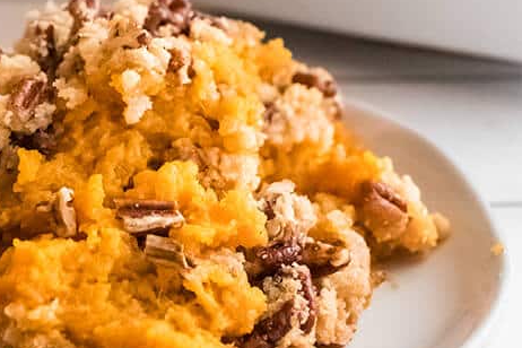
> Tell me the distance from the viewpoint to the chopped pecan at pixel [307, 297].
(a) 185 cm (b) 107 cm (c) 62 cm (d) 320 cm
(c)
